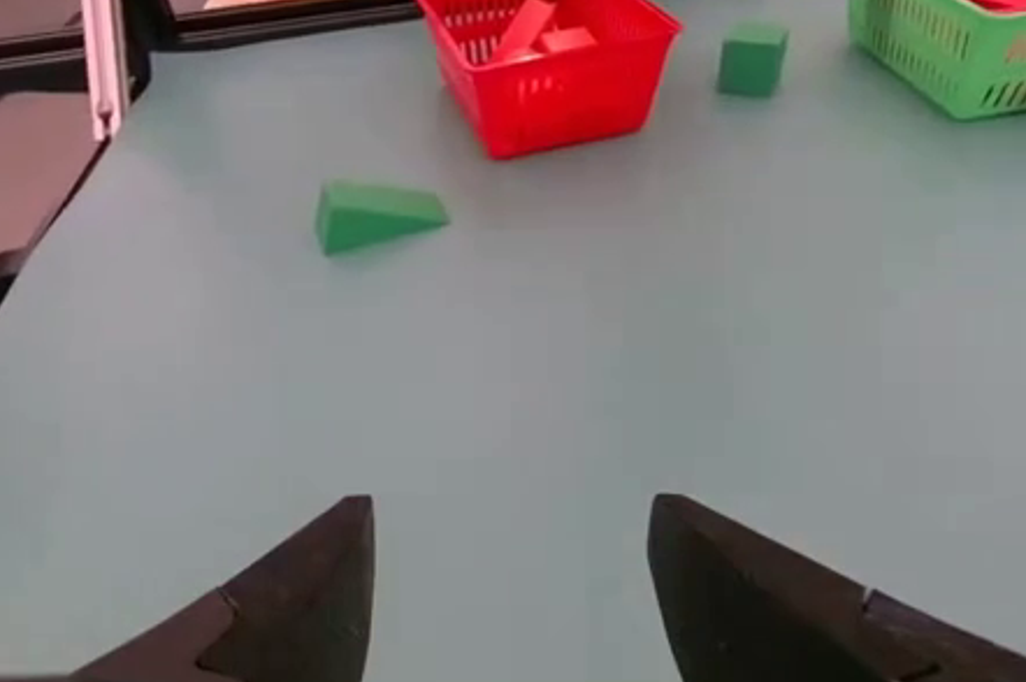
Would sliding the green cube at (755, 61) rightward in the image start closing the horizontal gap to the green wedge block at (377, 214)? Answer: no
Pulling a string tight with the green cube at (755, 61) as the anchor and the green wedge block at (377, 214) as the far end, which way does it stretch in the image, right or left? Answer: left
